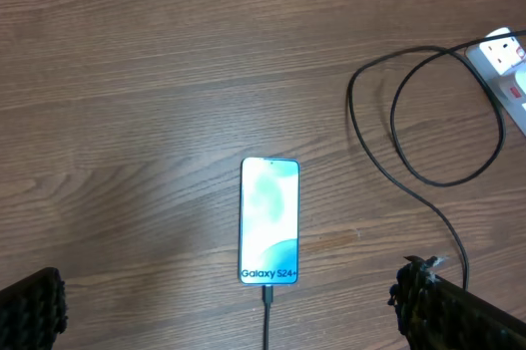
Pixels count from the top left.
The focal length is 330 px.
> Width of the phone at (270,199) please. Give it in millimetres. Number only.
74
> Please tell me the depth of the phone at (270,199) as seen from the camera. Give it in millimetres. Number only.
414
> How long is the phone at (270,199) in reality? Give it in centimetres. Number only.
15.7
